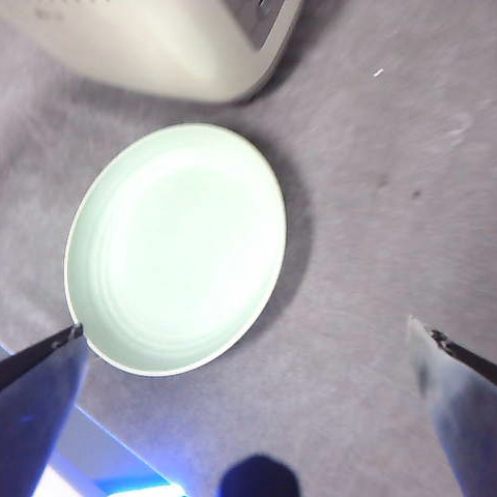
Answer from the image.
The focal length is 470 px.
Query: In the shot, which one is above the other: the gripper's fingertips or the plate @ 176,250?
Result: the plate @ 176,250
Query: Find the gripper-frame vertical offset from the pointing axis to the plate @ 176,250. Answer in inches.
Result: 2.6 inches down
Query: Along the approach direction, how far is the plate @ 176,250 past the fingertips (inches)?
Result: 9.3 inches
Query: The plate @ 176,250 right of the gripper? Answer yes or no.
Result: no
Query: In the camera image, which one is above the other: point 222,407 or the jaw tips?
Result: the jaw tips
